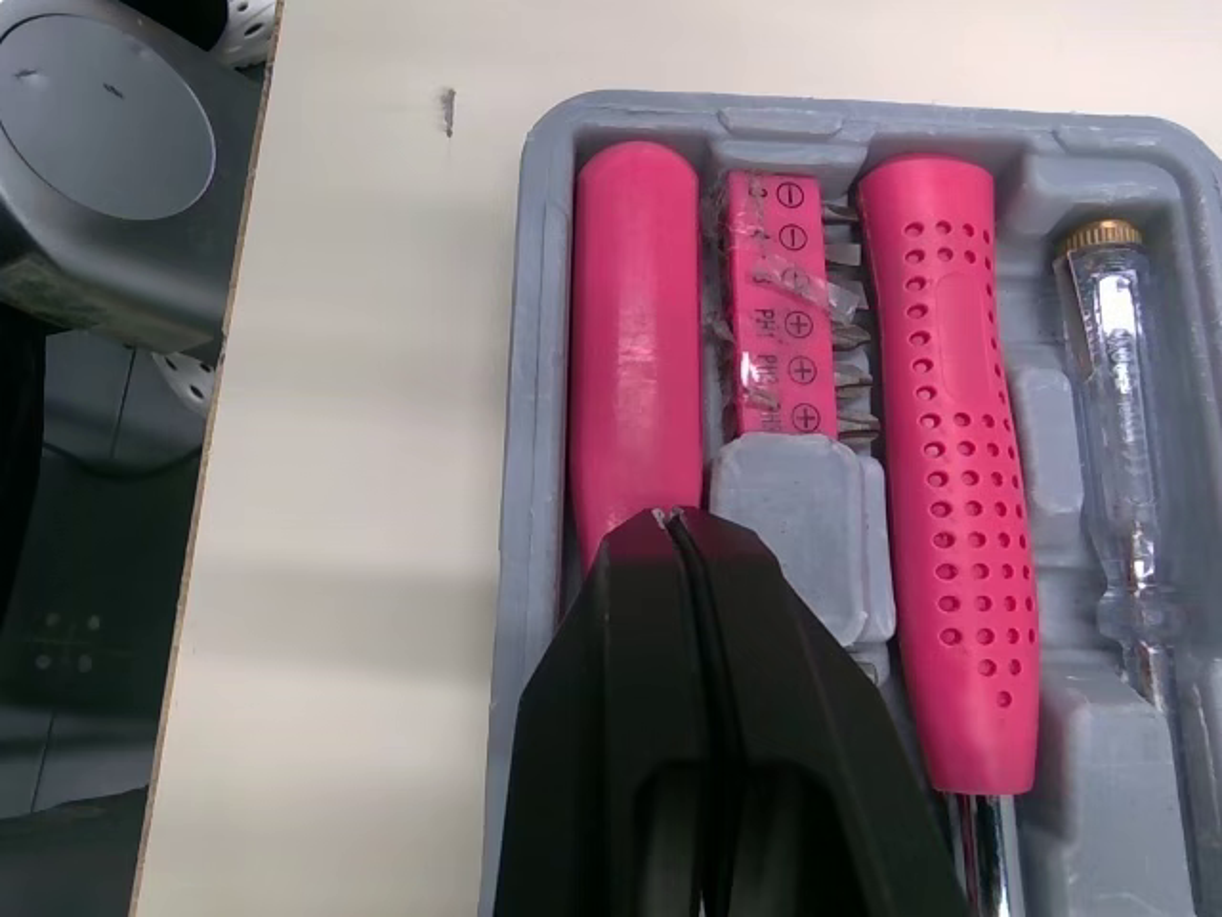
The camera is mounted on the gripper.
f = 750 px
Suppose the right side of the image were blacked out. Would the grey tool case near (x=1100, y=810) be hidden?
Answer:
yes
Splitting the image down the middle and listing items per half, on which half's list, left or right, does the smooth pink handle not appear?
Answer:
left
